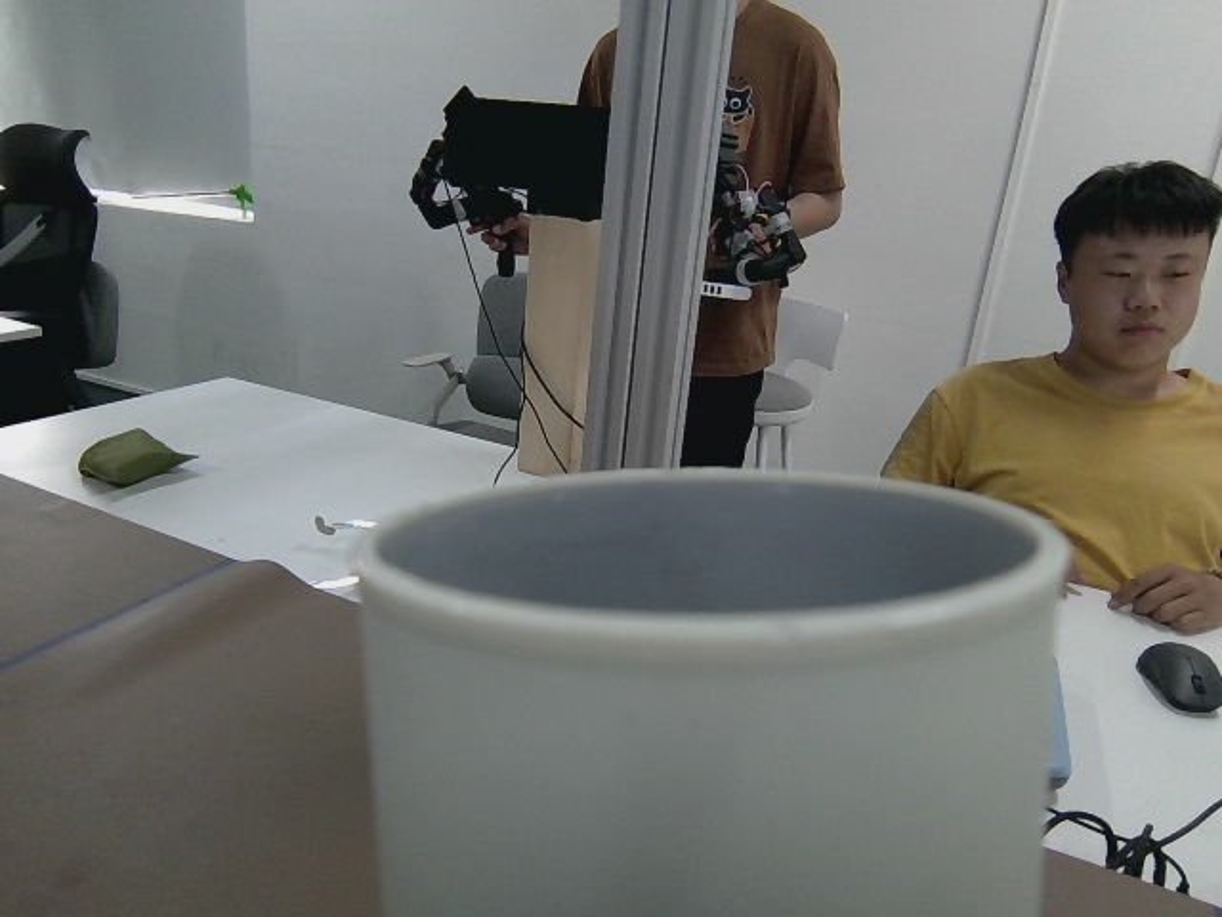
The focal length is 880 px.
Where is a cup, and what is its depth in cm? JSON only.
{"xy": [669, 692], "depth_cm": 10.0}
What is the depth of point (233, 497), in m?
1.21
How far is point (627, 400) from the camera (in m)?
0.57
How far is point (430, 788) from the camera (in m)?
0.11
